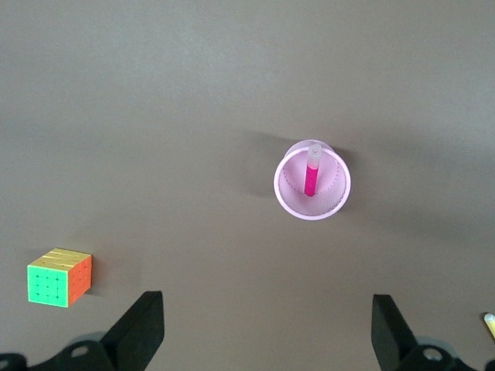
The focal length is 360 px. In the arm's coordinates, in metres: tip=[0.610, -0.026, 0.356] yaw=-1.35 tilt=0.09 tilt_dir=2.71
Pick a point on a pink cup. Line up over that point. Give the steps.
Pink cup: pixel (311, 180)
Going straight down, the gripper lands at: (296, 184)
Error right in the picture ≈ 0.021 m
Error up in the picture ≈ 0.014 m
Picture right, in the arm's axes = (cos(yaw), sin(yaw)) = (cos(-1.35), sin(-1.35)) = (0.219, -0.976)
Picture up, in the arm's axes = (-sin(yaw), cos(yaw)) = (0.976, 0.219)
Move = error right · picture right + error up · picture up = 0.021 · (0.219, -0.976) + 0.014 · (0.976, 0.219) = (0.018, -0.017) m
Goal = tip + move = (0.610, -0.026) + (0.018, -0.017) = (0.628, -0.043) m
Distance to move = √(0.018² + (-0.017)²) = 0.025 m
Already lined up (within 0.02 m)? 0.025 ≥ 0.02, so no
